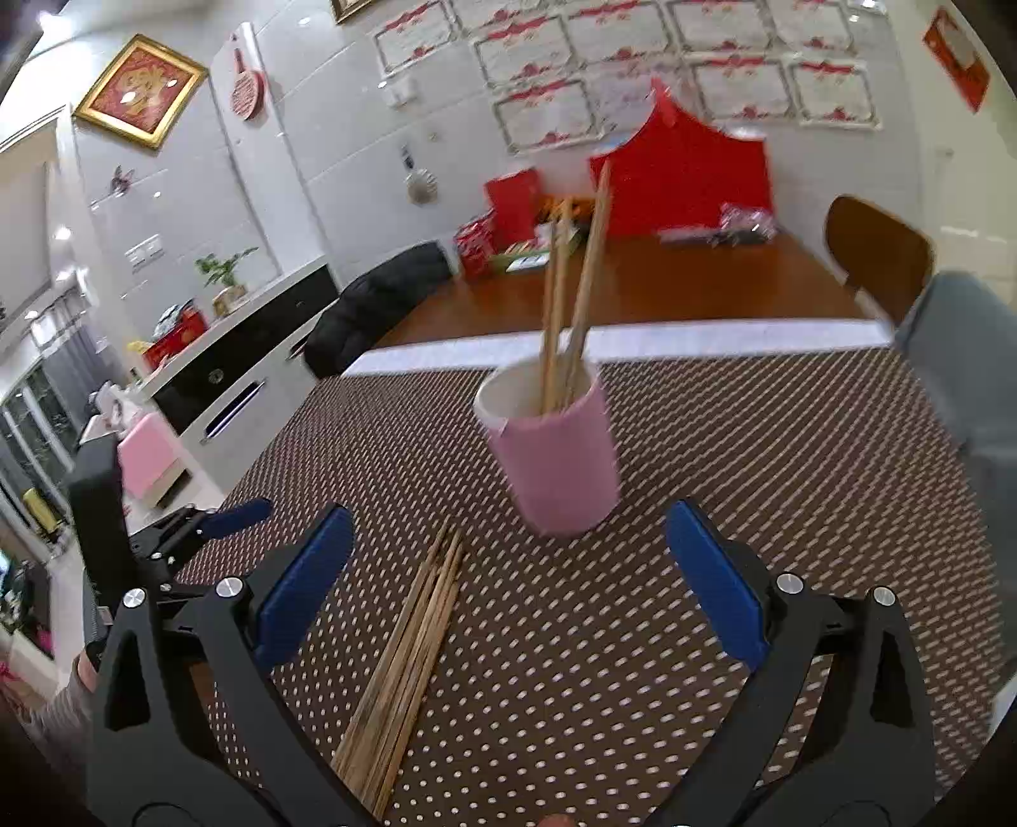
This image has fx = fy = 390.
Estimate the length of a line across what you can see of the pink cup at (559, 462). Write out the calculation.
True size ~ 12.9 cm
Opposite edges: (525, 360), (583, 531)
Size in pixels = sqrt((583 - 525)**2 + (531 - 360)**2) = 181 px
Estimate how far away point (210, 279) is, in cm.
107.3
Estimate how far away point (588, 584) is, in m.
0.240
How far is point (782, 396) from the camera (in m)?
0.303
